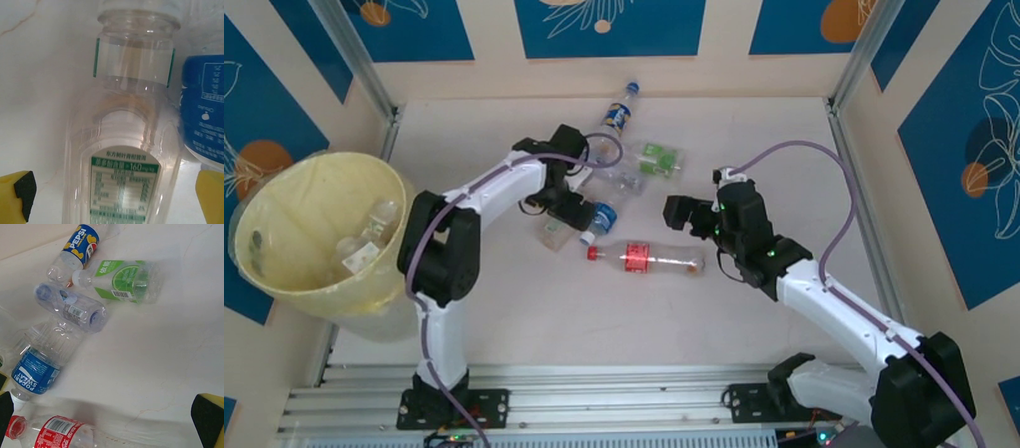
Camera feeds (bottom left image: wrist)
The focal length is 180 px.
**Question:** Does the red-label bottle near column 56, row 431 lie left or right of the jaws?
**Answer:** Easy: left.

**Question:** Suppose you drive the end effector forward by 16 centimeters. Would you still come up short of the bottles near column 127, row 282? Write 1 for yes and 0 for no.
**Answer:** 1

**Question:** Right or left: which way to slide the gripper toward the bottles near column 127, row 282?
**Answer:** right

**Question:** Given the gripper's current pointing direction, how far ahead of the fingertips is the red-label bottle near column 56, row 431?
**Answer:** 2.8 inches.

